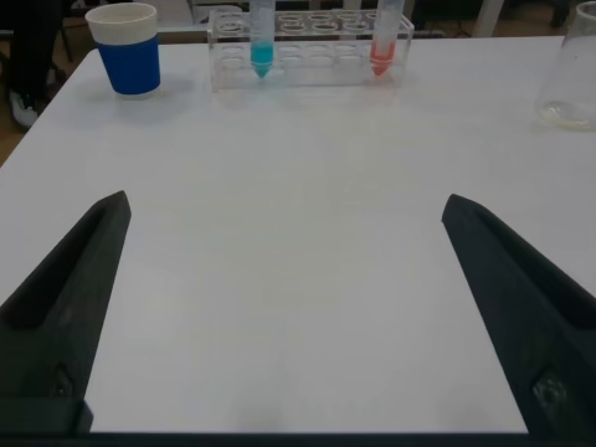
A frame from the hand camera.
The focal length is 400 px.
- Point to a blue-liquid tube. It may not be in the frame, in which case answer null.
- column 262, row 37
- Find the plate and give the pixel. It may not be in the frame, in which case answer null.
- null
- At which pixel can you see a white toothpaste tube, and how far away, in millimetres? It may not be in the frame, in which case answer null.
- null
